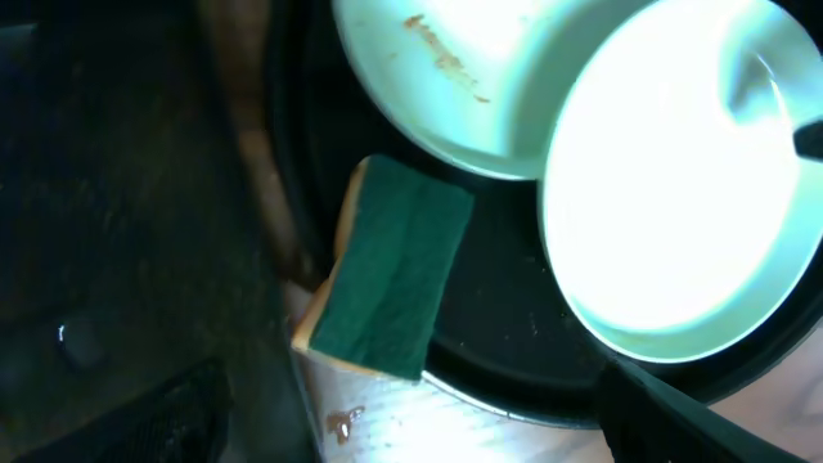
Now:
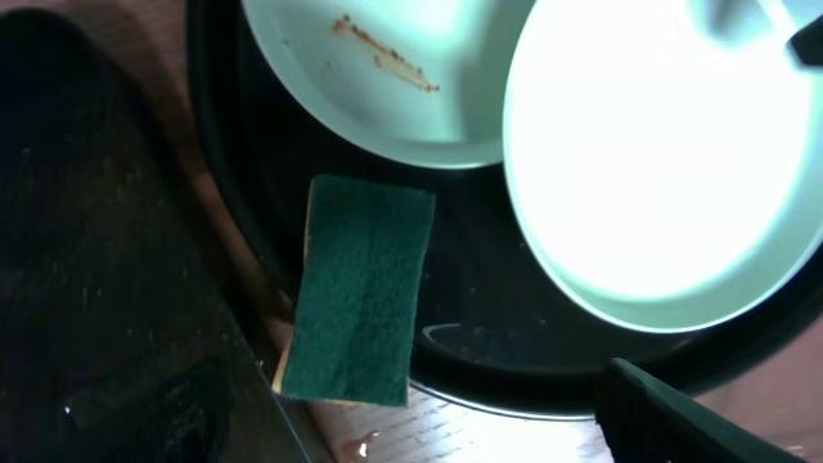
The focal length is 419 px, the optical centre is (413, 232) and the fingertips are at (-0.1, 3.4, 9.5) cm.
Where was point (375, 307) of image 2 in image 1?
[402, 288]
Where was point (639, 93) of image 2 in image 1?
[662, 146]
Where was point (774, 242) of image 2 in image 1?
[751, 293]
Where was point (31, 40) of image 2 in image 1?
out of view
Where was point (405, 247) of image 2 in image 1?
[439, 238]
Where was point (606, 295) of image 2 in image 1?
[603, 322]
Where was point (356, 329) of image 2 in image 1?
[381, 305]
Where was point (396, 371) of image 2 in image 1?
[416, 347]
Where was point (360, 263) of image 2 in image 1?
[396, 244]
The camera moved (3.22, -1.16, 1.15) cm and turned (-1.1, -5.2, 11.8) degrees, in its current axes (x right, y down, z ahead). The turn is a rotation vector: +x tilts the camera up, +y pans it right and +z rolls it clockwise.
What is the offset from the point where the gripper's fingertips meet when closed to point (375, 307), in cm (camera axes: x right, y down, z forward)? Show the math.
In image 1: (402, 288)
Lens distortion: small
With the camera's turn undone = (402, 288) rotated by (1.1, 5.2, -11.8) degrees = (451, 277)
Shift in x = 451 - 375 = 76 px
Pixels from centre = 451 - 413 = 38 px
Depth = (focal length · move right - pixels from centre · move ahead) / shift = (419 · 3.22 - 38 · 1.15) / 76 = (1349.18 - 43.7) / 76 = 1305.48 / 76 = 17.2 cm
Right of the camera = (x - centre x) · depth / focal length = (375 - 413) · 17.2 / 419 = -1.6 cm
Down from the camera = (y - centre y) · depth / focal length = (307 - 232) · 17.2 / 419 = 3.1 cm
From the fingertips = (right, down, depth) - fingertips = (-1.6, 3.1, 17.2) - (-0.1, 3.4, 9.5) = (-1.5, -0.3, 7.7) cm
Between the fingers? no
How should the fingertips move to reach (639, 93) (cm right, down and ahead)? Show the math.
In image 1: (662, 146)
Lens distortion: small
With the camera's turn undone = (662, 146) rotated by (1.1, 5.2, -11.8) degrees = (692, 76)
Shift in x = 692 - 639 = 53 px
Pixels from centre = 692 - 413 = 279 px
Depth = (focal length · move right - pixels from centre · move ahead) / shift = (419 · 3.22 - 279 · 1.15) / 53 = (1349.18 - 320.85) / 53 = 1028.33 / 53 = 19.4 cm
Right of the camera ≈ 10.6 cm
Down from the camera ≈ -6.5 cm
From the fingertips = (right, down, depth) - fingertips = (10.6, -6.5, 19.4) - (-0.1, 3.4, 9.5) = (10.7, -9.9, 9.9) cm
Between the fingers? no
